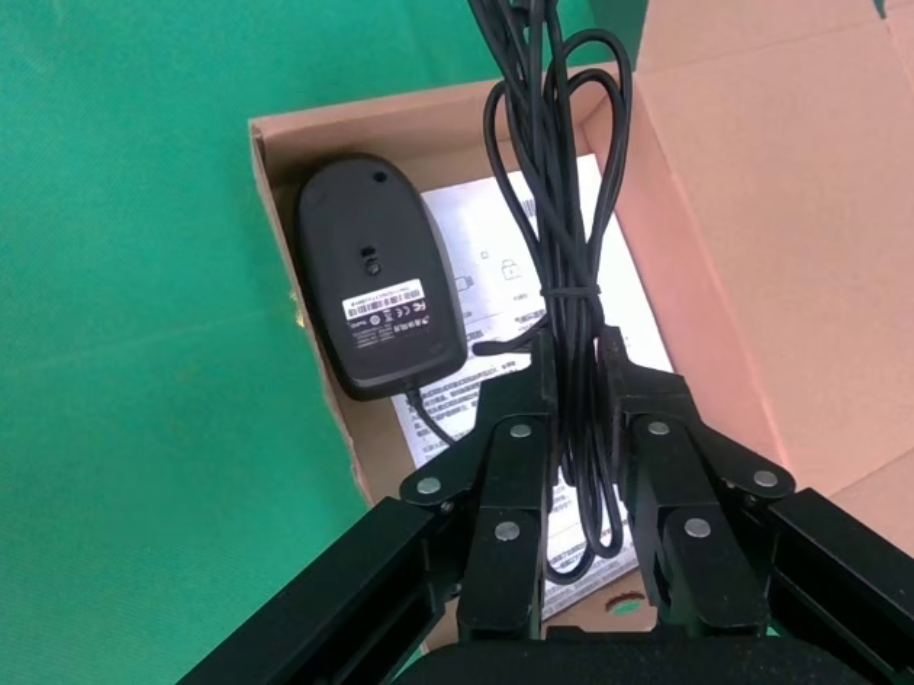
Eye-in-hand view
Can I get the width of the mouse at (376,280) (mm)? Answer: About 60 millimeters, judging by the image.
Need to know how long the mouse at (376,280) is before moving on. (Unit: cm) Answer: Around 9.9 centimeters, longest side.
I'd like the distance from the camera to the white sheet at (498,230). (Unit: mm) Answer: About 321 millimeters.
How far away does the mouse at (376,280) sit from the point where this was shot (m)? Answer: It's roughly 0.256 meters from the lens.
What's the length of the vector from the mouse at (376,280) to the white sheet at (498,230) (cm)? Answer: Around 8.6 centimeters.
